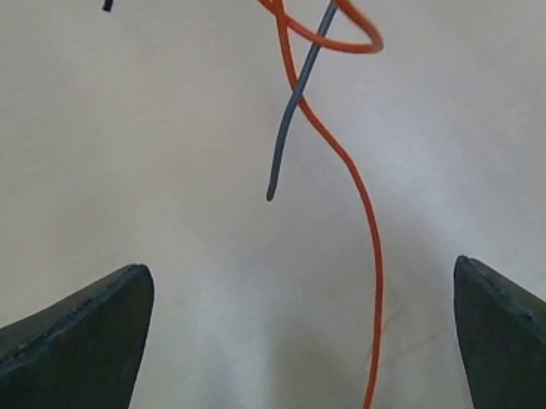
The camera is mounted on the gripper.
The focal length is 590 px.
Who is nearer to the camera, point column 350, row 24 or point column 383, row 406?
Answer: point column 383, row 406
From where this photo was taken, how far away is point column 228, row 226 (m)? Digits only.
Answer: 0.213
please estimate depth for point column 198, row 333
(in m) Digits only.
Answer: 0.203
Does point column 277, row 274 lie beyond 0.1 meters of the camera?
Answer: yes
